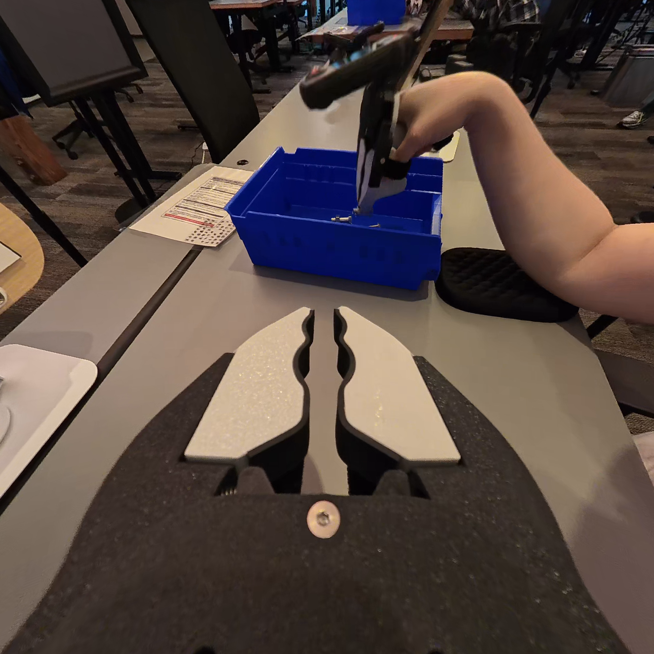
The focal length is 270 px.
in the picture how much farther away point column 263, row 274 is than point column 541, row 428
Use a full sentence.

Along the depth axis, point column 263, row 274 lies beyond point column 541, row 428 by 151 mm.

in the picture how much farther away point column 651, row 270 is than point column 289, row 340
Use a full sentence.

Along the depth axis, point column 651, row 270 lies beyond point column 289, row 340 by 177 mm.

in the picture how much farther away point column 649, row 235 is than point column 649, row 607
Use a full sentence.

Along the depth axis, point column 649, row 235 lies beyond point column 649, row 607 by 83 mm.

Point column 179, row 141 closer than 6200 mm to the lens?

yep

